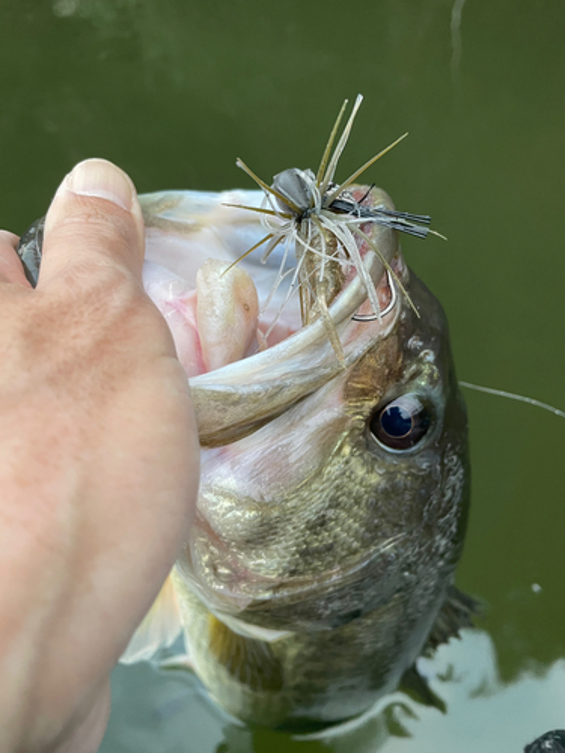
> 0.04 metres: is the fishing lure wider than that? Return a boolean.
true
